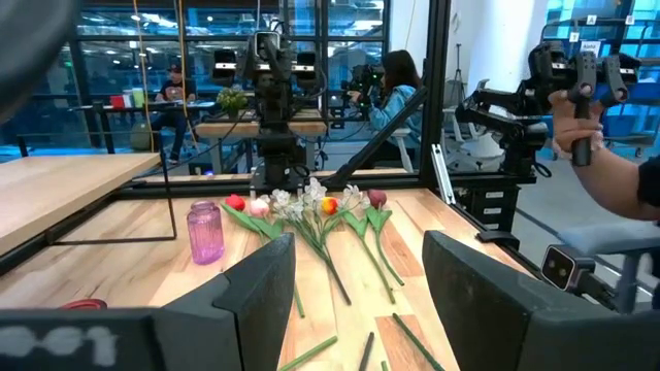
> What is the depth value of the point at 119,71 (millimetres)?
4047
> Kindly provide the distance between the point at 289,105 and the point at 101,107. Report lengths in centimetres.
429.8
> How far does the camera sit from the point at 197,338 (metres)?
0.044
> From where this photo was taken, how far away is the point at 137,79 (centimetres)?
406.3
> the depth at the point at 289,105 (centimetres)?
68.5
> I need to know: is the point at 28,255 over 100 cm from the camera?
nope
